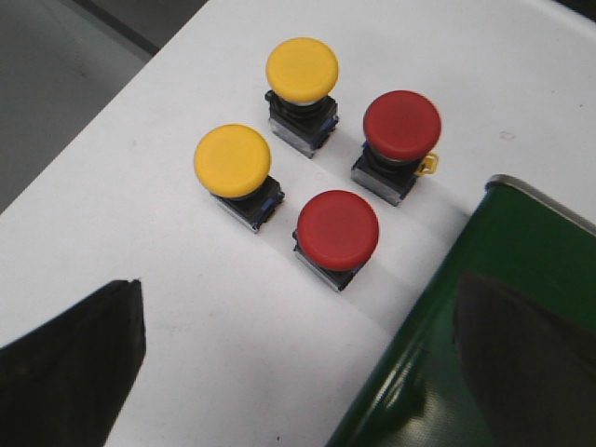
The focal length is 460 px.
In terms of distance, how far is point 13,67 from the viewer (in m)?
1.236

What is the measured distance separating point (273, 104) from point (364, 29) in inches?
4.34

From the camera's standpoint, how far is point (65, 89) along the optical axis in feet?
3.962

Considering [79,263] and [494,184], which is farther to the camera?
[79,263]

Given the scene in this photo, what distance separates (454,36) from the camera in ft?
1.077

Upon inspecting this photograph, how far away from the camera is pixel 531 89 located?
31.3 centimetres

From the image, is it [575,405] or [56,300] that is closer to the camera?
[575,405]

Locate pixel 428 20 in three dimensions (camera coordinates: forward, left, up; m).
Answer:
(0.333, -0.094, 0.132)

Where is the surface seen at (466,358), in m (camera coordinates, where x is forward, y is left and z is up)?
(0.100, -0.036, -0.034)

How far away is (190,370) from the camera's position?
0.863ft

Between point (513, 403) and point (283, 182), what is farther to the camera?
point (283, 182)

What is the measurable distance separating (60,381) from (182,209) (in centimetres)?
22.9

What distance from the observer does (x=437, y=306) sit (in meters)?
0.204

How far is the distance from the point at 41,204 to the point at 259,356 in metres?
0.171

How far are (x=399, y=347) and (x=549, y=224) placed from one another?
0.295 feet

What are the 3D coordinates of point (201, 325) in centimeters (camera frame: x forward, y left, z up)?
(27.1, 5.7, -7.2)

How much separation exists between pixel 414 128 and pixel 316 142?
2.95 inches

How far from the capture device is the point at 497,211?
0.712 feet

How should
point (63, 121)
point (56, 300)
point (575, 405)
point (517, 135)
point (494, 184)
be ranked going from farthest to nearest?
point (63, 121)
point (517, 135)
point (56, 300)
point (494, 184)
point (575, 405)

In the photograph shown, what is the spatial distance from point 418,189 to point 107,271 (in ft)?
0.658

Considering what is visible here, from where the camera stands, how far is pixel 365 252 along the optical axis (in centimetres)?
20.8

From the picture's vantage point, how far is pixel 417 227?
28.5 centimetres

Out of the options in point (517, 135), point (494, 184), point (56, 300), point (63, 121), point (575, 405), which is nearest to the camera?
point (575, 405)
